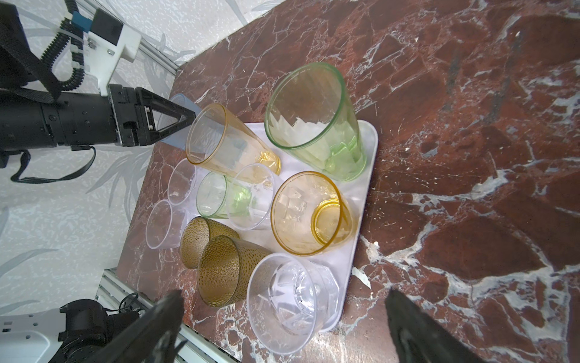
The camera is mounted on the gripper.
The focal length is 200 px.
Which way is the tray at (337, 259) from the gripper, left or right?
right
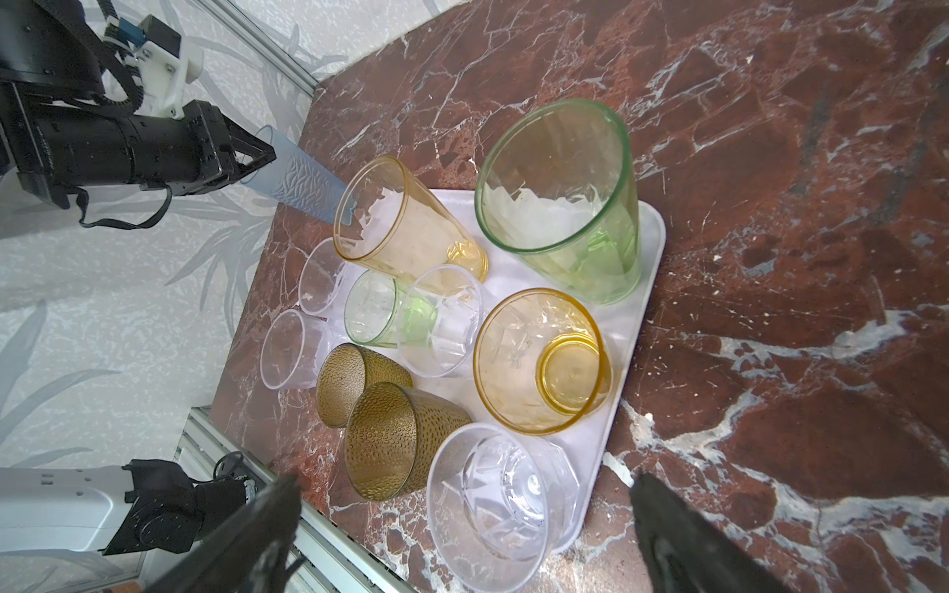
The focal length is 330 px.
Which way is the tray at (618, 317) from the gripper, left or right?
right
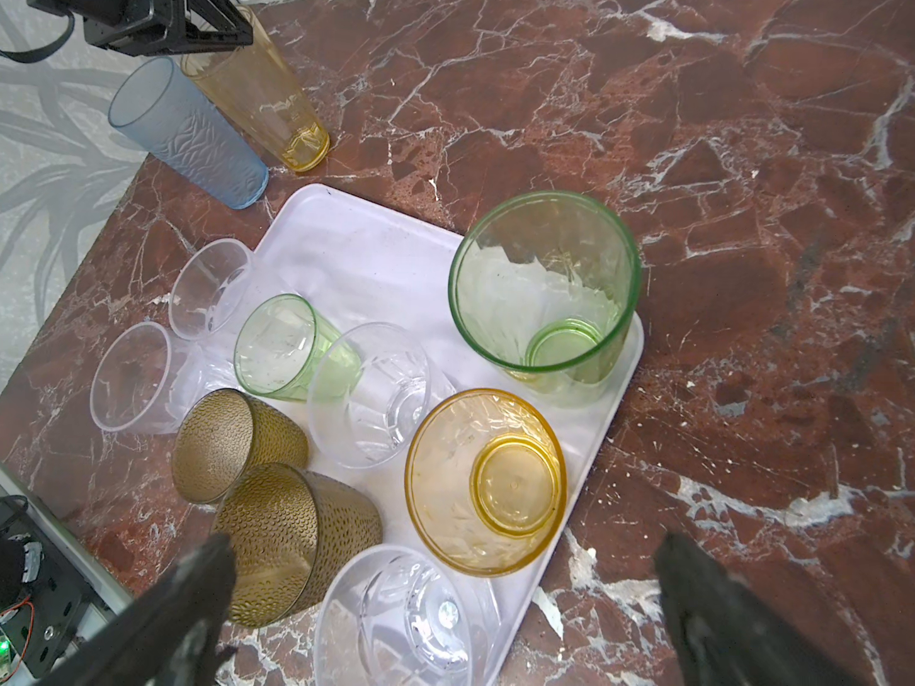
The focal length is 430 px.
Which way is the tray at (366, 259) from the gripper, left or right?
left
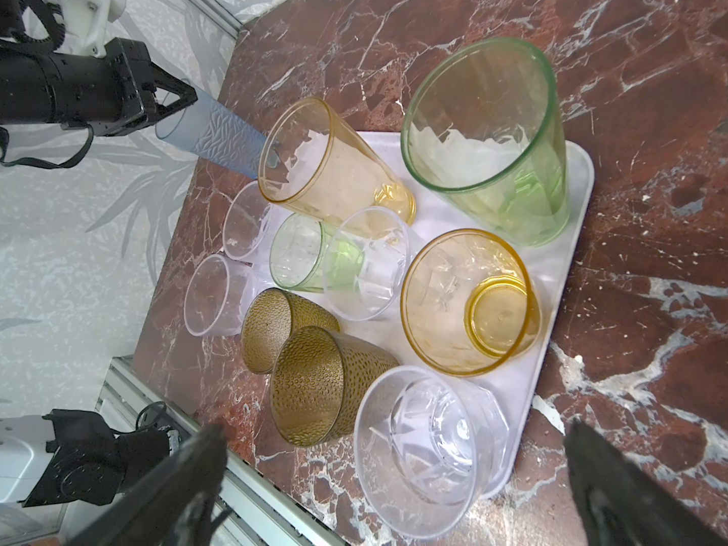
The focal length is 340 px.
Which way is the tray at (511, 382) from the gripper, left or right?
right
